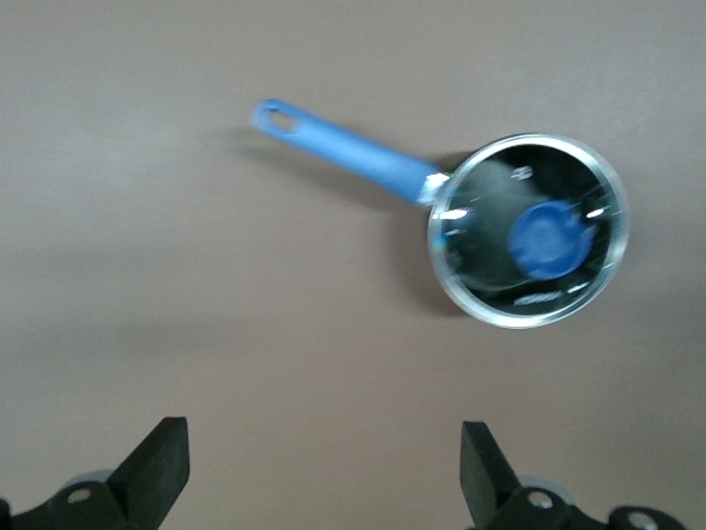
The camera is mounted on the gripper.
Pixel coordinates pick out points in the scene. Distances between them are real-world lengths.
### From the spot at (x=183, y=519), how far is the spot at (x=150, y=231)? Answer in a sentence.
As the crow flies, the spot at (x=183, y=519) to the spot at (x=150, y=231) is 0.356 meters.

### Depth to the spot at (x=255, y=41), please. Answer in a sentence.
The picture puts the spot at (x=255, y=41) at a depth of 0.467 meters.

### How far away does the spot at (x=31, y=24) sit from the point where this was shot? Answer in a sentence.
From the lens, the spot at (x=31, y=24) is about 0.468 meters away.

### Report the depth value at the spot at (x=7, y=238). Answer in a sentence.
The spot at (x=7, y=238) is at a depth of 0.507 meters.

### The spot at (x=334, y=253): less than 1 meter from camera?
yes

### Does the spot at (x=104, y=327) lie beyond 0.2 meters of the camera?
yes

